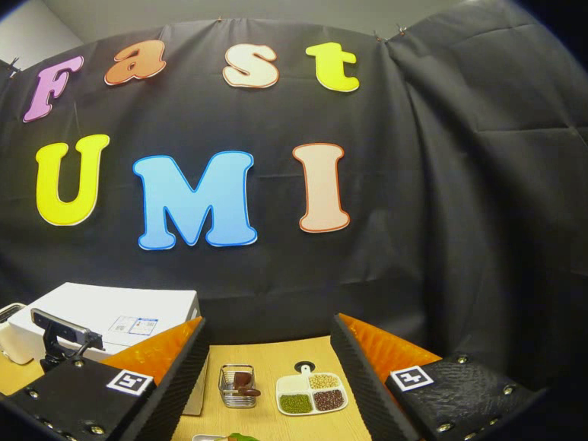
Input: Report the depth value at the microwave at pixel (x=106, y=324). Answer in a sentence.
Output: As far as I can tell, the microwave at pixel (x=106, y=324) is 32.7 centimeters from the camera.
Input: What depth does the camera see pixel (x=394, y=324) at? Tell me briefly.
Output: Along the camera's viewing axis, pixel (x=394, y=324) is 72.0 centimeters out.
Input: Not the pixel distance, the real one: how far is the microwave at pixel (x=106, y=324) from pixel (x=460, y=217)? Answer in a sentence.
Output: The direct distance between the microwave at pixel (x=106, y=324) and pixel (x=460, y=217) works out to 91.9 centimeters.
Input: Is it the case that pixel (x=460, y=217) lies farther from the camera than pixel (x=279, y=103)?
Output: nope
Input: Let me know the depth of pixel (x=419, y=64). Tell me briefly.
Output: The z-distance from the camera to pixel (x=419, y=64) is 62.9 centimeters.
Input: What is the depth separation between pixel (x=125, y=290) and pixel (x=392, y=138), the farther of the two? Answer in a sentence.
Output: With pixel (x=125, y=290) set to zero depth, pixel (x=392, y=138) sits at 25.6 centimeters.
Input: Depth estimate for pixel (x=422, y=320), please. Tell me briefly.
Output: The camera sees pixel (x=422, y=320) at a depth of 68.6 centimeters.
